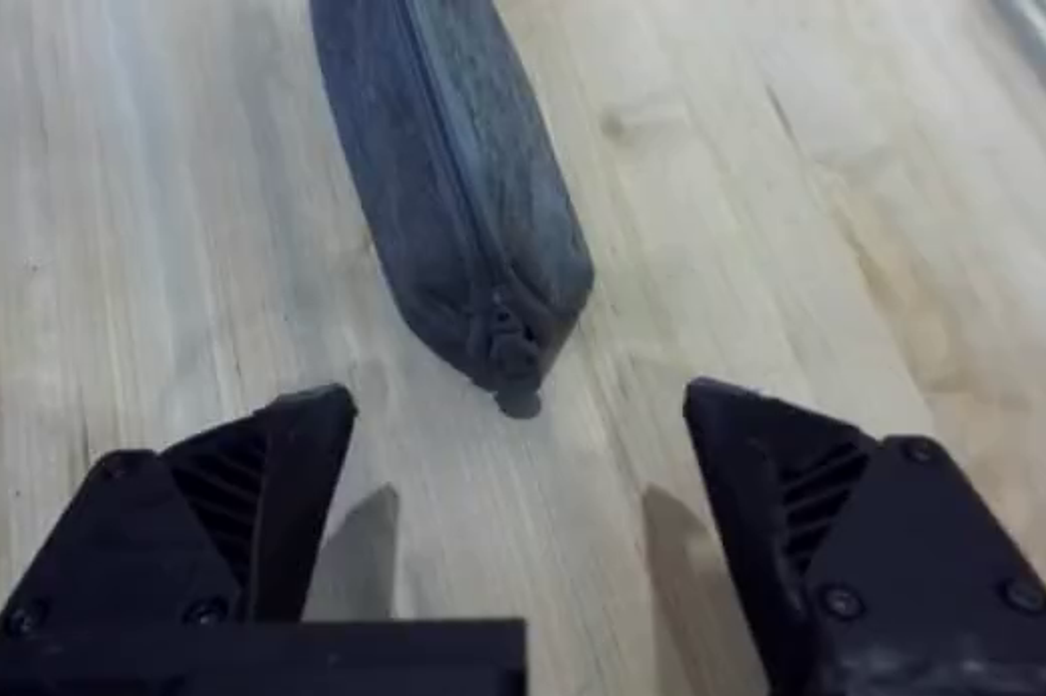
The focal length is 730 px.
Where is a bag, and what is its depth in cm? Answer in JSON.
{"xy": [442, 163], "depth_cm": 23.7}
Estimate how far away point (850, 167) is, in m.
0.351
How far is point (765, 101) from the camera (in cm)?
36.2
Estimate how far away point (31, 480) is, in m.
0.281
